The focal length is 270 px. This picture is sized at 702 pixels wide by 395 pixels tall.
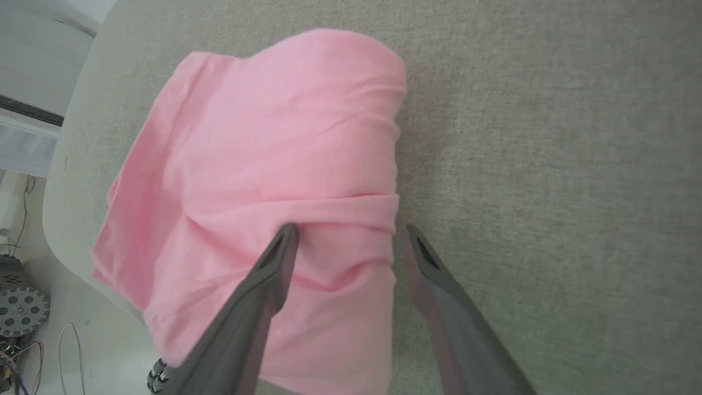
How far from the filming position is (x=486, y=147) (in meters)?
0.125

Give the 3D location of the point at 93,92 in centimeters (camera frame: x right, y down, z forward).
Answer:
(-35.7, -14.4, 35.9)

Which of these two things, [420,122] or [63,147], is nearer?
[420,122]

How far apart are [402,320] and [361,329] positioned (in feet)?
0.127

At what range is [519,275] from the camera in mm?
113

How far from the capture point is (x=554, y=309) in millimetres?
107

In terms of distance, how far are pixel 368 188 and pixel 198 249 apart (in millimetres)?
85

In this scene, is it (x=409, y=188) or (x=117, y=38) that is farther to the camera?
(x=117, y=38)

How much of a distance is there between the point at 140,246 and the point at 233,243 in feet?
0.270

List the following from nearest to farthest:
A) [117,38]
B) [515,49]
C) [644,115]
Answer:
[644,115] → [515,49] → [117,38]

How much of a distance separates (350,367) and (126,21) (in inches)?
20.48

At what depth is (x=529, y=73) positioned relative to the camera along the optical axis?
121 mm

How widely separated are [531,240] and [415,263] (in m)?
0.062

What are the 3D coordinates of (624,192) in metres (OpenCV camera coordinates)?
(0.107, -0.001, 0.100)

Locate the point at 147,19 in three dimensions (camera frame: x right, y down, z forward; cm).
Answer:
(-25.5, -22.3, 32.6)

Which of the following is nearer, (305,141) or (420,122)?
(305,141)

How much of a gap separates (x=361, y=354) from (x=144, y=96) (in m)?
0.320

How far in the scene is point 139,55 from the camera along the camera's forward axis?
0.305m

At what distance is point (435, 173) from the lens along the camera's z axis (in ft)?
0.437

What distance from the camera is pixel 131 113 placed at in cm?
27.8

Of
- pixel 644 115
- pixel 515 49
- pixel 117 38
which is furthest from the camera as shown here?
pixel 117 38

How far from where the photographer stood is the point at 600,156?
0.343 ft

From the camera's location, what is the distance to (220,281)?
0.375 ft
